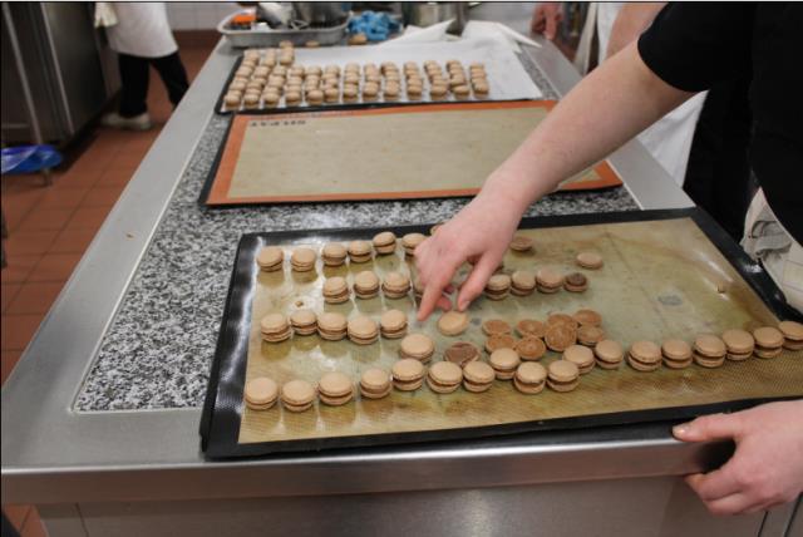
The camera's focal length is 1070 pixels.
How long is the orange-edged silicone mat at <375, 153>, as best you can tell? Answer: 0.65 m
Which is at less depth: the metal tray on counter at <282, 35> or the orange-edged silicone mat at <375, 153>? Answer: the orange-edged silicone mat
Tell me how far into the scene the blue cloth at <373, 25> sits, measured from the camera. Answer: 2.36 m
